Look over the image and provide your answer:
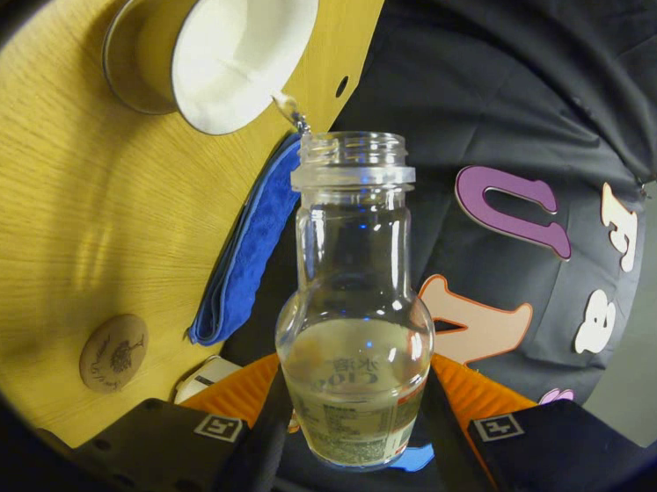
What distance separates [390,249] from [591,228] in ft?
2.81

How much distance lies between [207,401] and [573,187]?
899mm

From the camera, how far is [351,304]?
3.57 inches

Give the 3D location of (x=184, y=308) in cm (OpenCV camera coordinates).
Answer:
(-15.1, 7.5, 25.8)

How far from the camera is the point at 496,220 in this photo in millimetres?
554

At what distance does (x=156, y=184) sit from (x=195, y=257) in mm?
114

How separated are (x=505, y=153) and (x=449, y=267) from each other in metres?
0.37

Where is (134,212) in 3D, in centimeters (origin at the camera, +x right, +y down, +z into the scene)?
(-11.7, -2.0, 13.6)

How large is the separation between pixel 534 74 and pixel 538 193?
0.40 meters

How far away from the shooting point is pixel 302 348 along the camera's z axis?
9.3 centimetres

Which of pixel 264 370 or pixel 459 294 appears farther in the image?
pixel 459 294

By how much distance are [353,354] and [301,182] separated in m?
0.07

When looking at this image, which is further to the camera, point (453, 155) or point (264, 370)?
point (453, 155)

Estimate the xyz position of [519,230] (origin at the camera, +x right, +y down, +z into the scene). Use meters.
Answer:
(0.449, -0.035, 0.550)

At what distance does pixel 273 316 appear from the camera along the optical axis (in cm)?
53.7

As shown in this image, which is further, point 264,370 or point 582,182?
point 582,182

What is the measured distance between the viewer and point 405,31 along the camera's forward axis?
1.630ft

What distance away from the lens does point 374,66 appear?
582mm

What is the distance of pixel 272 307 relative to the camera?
53.7cm

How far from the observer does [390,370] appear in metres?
0.09

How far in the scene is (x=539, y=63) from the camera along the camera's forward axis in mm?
410

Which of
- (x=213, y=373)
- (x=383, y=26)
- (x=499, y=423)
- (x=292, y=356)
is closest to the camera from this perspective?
(x=499, y=423)

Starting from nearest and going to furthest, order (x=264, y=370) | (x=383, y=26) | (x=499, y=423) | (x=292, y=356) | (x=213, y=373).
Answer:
1. (x=499, y=423)
2. (x=292, y=356)
3. (x=264, y=370)
4. (x=213, y=373)
5. (x=383, y=26)
